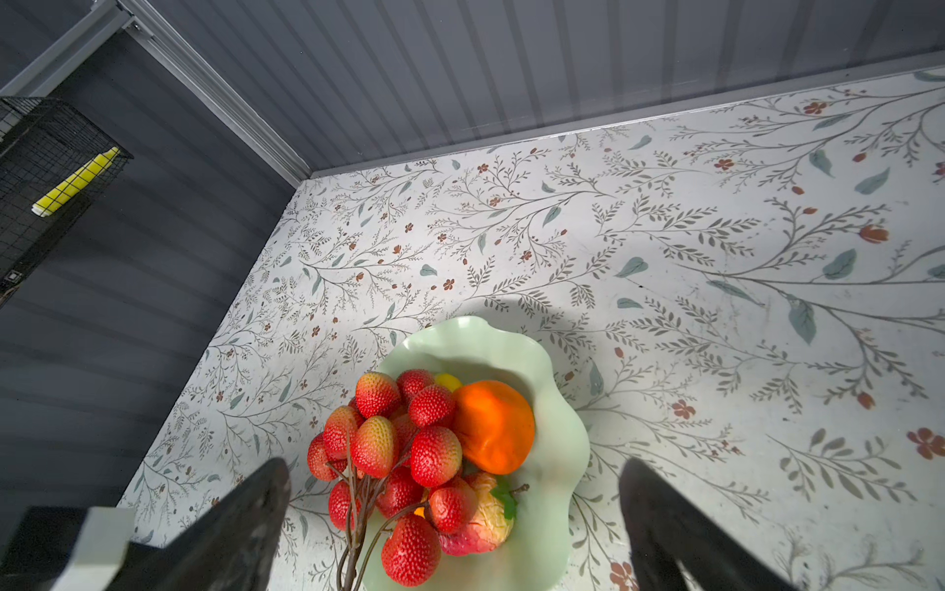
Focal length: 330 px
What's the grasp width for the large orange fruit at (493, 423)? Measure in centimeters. 6.9 centimetres.
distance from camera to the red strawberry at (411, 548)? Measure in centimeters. 21.9 centimetres.
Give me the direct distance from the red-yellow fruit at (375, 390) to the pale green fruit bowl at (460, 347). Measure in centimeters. 10.3 centimetres.
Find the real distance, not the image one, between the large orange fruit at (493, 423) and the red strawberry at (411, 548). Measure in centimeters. 9.5 centimetres.
